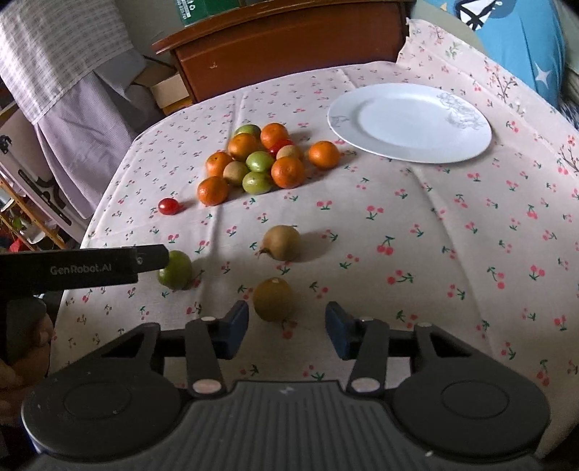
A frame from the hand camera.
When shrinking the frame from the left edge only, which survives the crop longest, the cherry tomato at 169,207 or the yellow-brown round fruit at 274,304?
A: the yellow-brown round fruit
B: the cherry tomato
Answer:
A
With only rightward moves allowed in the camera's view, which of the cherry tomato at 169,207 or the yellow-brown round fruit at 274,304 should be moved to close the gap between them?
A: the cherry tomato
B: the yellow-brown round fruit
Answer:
A
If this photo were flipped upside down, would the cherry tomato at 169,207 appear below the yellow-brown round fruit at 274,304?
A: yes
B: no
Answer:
A
